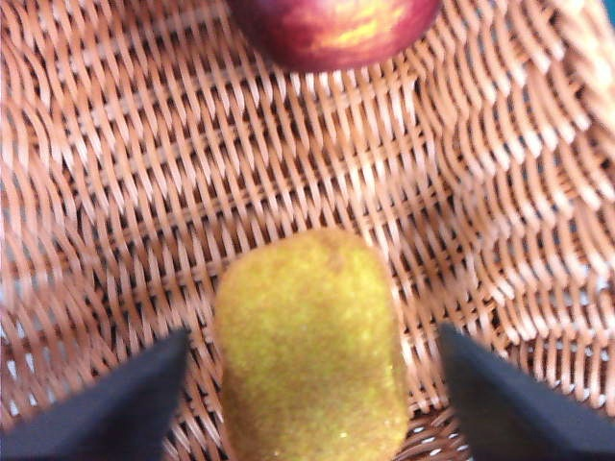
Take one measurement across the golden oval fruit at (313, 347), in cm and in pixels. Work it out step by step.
Physical size ≈ 4.6 cm
Opposite edges: (222, 356), (400, 340)
Size in pixels = √((400 - 222)² + (356 - 340)²) = 179 px
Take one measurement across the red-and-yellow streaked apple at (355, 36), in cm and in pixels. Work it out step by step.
Physical size ≈ 5.4 cm
Opposite edges: (246, 36), (419, 36)
Size in pixels = 419 - 246 = 173 px
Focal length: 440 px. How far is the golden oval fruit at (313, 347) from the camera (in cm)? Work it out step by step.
Distance from the camera = focal length · physical size / size in pixels = 440 · 4.6 / 179 = 11.3 cm
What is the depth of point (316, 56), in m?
0.129
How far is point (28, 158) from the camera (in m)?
0.146
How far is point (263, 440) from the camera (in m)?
0.107
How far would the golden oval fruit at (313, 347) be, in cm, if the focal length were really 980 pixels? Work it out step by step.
Distance from the camera = focal length · physical size / size in pixels = 980 · 4.6 / 179 = 25.2 cm
